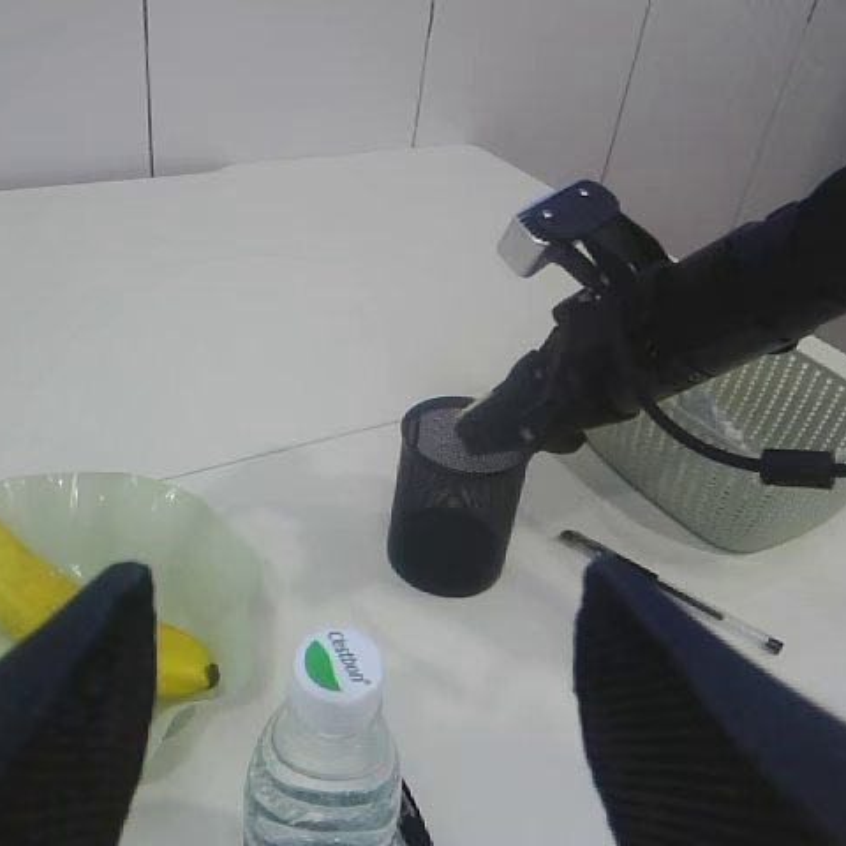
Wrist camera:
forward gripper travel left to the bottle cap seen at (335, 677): 13.3 cm
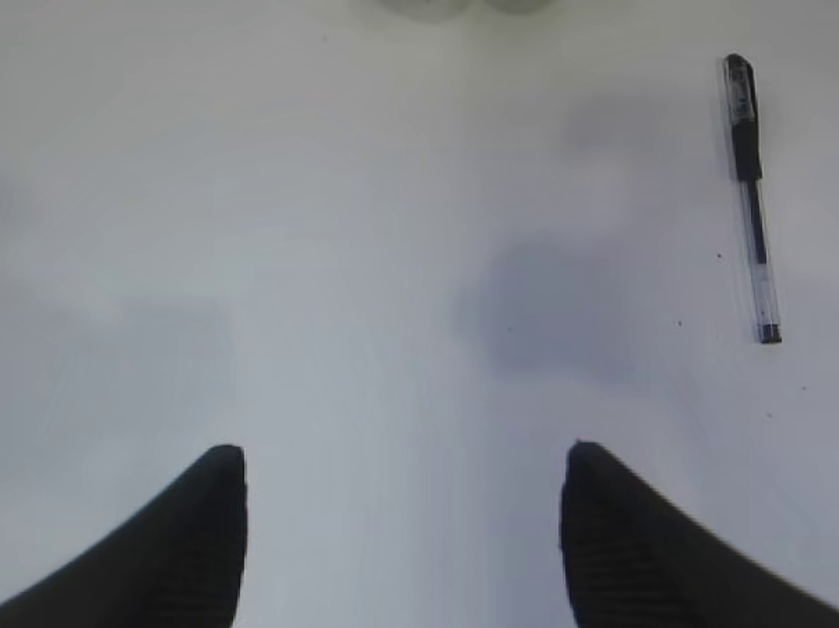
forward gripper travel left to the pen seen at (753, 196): 24.7 cm
